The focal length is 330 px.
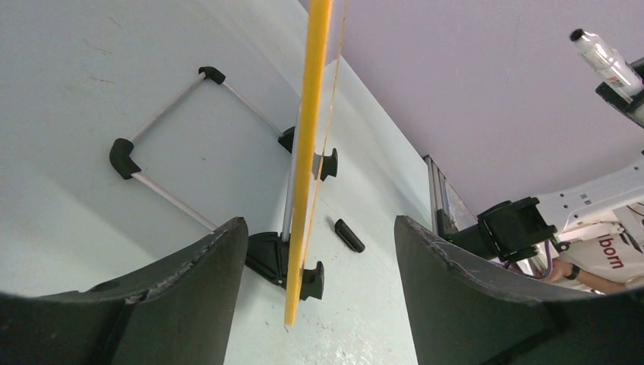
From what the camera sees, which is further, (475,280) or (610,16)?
(610,16)

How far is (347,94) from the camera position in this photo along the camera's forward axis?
0.58m

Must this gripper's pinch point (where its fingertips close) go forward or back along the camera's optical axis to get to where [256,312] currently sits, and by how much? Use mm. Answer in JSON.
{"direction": "forward", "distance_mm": 71}

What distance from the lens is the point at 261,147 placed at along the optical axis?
1.036ft

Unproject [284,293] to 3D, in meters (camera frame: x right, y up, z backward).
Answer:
(-0.030, -0.084, -0.247)

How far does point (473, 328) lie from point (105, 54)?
0.28 metres

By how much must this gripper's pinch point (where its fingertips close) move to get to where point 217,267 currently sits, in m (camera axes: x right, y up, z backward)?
(-0.033, -0.008, 0.043)

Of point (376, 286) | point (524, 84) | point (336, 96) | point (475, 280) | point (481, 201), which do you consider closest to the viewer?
point (475, 280)

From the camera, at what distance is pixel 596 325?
44 millimetres

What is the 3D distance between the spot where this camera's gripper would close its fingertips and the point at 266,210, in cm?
13.7

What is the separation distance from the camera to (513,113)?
711mm

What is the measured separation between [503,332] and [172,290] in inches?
2.75

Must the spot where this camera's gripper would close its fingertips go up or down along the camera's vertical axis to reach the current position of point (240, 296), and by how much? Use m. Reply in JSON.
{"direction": "down", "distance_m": 0.056}

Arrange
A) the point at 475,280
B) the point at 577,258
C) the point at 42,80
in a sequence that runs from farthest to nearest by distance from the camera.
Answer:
1. the point at 577,258
2. the point at 42,80
3. the point at 475,280

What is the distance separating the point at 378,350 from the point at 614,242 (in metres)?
1.34

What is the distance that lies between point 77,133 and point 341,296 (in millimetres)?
233

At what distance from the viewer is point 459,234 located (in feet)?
1.78

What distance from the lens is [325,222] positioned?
1.100 feet

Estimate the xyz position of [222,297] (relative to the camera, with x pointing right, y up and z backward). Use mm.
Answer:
(-35, -39, -111)

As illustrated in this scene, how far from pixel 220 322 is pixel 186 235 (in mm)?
114

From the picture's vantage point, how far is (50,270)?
0.15 meters

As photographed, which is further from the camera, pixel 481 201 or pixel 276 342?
pixel 481 201

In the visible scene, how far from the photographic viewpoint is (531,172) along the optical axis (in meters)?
0.78

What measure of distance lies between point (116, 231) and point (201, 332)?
0.12m

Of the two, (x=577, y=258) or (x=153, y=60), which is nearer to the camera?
(x=153, y=60)

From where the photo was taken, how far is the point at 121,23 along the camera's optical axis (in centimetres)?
25.8

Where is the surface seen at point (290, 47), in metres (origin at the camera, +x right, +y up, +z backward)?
(-0.051, 0.205, -0.493)
